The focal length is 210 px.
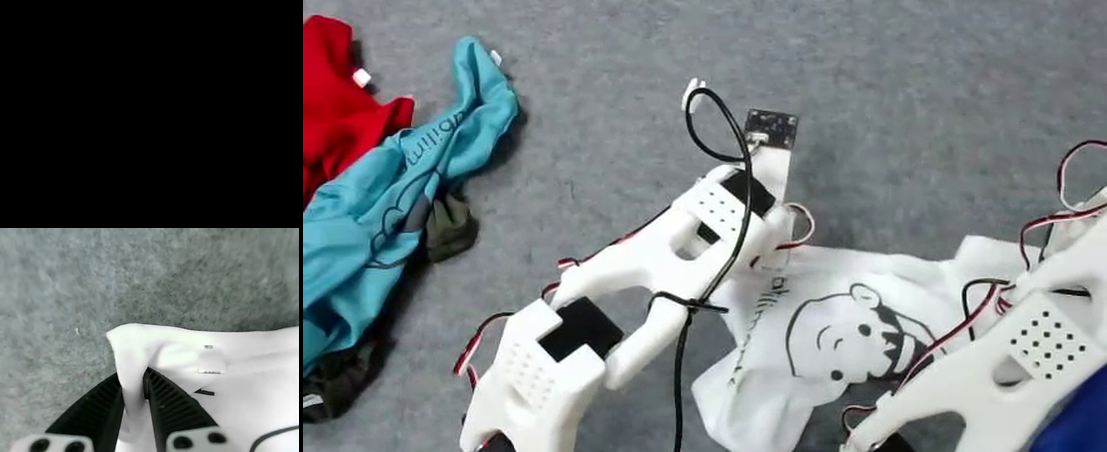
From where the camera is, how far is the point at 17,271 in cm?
11.3

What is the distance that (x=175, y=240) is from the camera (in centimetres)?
11.3

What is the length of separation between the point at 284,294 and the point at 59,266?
12.8 centimetres

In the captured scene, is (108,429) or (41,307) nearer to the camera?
(108,429)

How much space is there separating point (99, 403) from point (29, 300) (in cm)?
6.9

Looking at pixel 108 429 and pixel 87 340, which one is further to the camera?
pixel 87 340

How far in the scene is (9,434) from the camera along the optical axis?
5.38 inches

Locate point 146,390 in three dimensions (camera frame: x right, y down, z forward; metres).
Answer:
(0.001, 0.031, 0.123)

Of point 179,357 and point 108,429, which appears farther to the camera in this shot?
point 179,357

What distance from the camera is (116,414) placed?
0.102 m

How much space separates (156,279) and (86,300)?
0.040 meters

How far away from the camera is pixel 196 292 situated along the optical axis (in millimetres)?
121

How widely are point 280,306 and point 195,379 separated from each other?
2.63 inches

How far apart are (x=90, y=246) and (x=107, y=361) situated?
0.064 metres

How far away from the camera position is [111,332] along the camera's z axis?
0.124m

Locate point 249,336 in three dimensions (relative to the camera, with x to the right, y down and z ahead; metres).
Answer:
(0.060, -0.001, 0.123)

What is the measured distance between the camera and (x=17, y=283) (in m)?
0.115

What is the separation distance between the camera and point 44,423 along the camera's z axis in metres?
0.136

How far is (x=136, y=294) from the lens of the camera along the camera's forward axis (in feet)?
0.393

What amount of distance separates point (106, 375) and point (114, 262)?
67 millimetres

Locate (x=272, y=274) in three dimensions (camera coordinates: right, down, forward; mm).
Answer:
(72, -36, 121)
